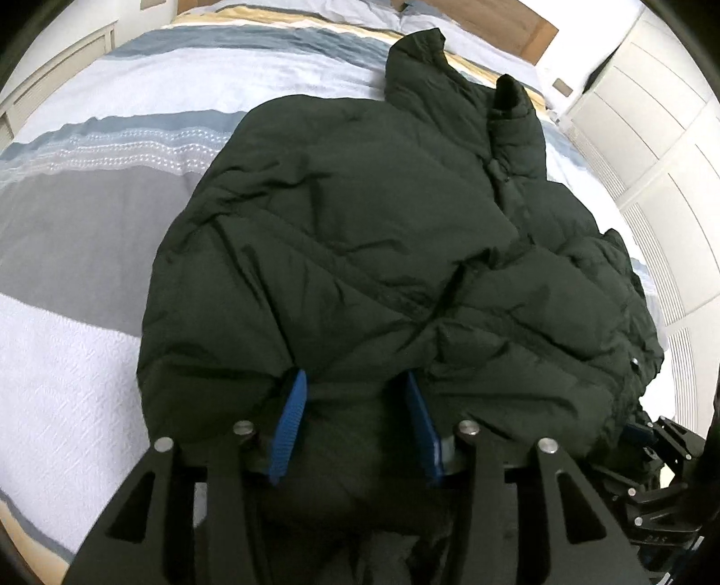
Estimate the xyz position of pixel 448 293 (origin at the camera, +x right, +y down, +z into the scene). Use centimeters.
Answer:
(4.3, 0.0, 13.1)

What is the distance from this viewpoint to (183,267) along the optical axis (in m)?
0.106

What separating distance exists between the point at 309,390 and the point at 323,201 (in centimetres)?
8.5

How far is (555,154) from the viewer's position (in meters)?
0.512

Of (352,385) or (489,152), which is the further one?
(489,152)

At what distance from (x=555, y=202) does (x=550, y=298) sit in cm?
24.1

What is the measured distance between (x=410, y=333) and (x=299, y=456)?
69 millimetres

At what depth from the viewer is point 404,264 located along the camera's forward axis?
0.413 ft

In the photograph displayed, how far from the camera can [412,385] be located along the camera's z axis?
0.099 m

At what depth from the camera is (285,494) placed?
0.078m

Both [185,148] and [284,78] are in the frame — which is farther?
[284,78]

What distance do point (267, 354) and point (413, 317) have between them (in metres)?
0.065

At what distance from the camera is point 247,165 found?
0.123 m

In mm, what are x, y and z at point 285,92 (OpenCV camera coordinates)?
(-98, -269, 290)

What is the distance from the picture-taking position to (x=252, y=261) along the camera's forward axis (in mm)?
113

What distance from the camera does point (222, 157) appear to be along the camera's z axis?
127mm

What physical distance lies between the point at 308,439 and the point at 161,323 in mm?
79

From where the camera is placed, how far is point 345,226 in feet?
0.412

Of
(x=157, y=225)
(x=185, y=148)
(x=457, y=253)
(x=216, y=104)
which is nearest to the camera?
(x=457, y=253)

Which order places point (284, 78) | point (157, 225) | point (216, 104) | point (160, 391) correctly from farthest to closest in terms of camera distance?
1. point (284, 78)
2. point (216, 104)
3. point (157, 225)
4. point (160, 391)

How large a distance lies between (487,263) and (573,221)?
258mm

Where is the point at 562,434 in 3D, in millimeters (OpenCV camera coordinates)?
(102, 69, 97)

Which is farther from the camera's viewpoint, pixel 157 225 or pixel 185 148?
pixel 185 148
